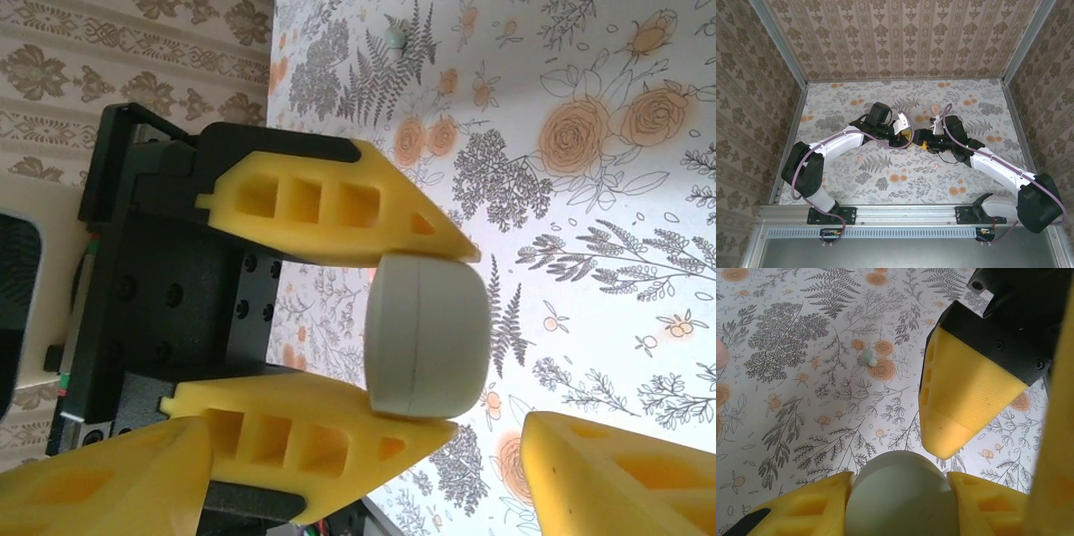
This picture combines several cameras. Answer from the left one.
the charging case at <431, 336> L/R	right
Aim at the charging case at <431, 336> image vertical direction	up
